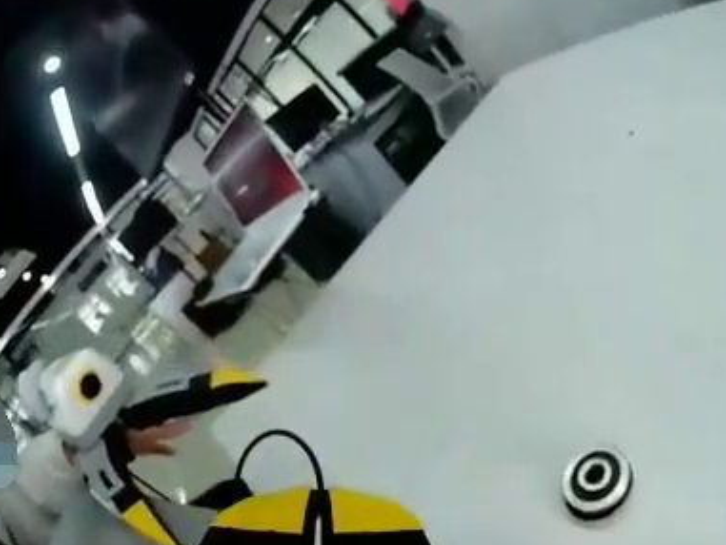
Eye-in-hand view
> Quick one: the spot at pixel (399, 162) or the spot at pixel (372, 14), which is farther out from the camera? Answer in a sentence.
As for the spot at pixel (372, 14) and the spot at pixel (399, 162), the farther away is the spot at pixel (372, 14).
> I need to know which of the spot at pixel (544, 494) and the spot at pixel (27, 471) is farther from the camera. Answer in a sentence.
Between the spot at pixel (544, 494) and the spot at pixel (27, 471), the object deeper in the scene is the spot at pixel (27, 471).
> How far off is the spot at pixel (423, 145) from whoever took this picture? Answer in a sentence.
The distance between the camera and the spot at pixel (423, 145) comes out to 2.26 meters.
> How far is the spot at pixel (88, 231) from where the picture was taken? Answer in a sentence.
The estimated depth of the spot at pixel (88, 231) from the camera is 4.42 meters.
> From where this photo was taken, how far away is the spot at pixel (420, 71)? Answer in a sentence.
The depth of the spot at pixel (420, 71) is 1.93 meters.
